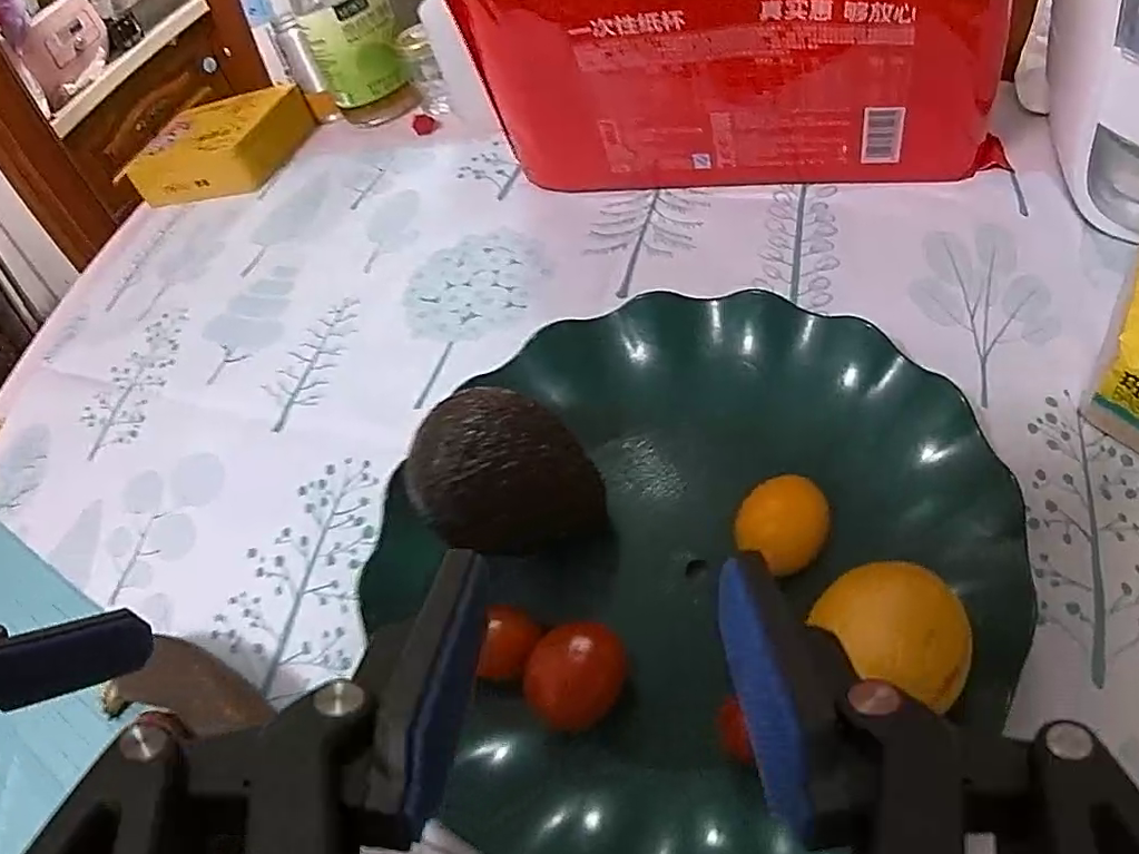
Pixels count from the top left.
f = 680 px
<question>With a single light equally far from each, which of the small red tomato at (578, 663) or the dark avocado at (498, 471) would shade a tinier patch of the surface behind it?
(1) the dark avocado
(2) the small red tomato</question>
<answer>(2)</answer>
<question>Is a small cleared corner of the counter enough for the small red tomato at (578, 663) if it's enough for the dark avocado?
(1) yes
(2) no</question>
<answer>(1)</answer>
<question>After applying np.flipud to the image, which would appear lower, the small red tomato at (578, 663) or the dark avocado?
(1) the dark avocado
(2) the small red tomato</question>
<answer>(1)</answer>
